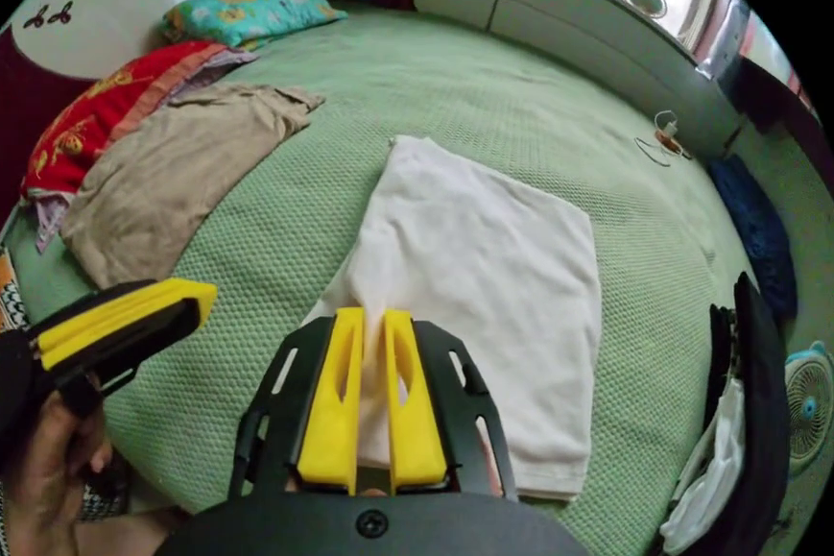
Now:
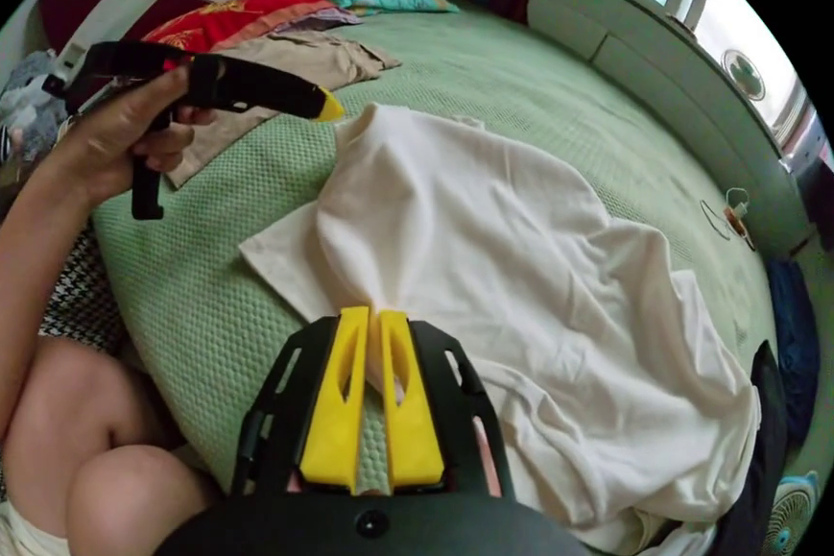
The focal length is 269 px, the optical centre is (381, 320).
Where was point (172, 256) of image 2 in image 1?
[176, 412]
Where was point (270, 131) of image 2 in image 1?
[218, 228]
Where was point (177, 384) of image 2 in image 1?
hidden
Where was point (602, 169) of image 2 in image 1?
[555, 158]
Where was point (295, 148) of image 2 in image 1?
[258, 244]
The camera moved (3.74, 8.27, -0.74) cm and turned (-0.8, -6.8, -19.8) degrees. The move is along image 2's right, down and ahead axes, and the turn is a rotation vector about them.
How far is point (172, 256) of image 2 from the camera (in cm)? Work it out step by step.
Same point in image 1: (176, 412)
Lens distortion: too large to triangulate
Depth by eye ≈ 22.7 cm
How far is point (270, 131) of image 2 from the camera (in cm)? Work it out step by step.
Same point in image 1: (218, 228)
Lens distortion: too large to triangulate
Depth by eye ≈ 26.5 cm
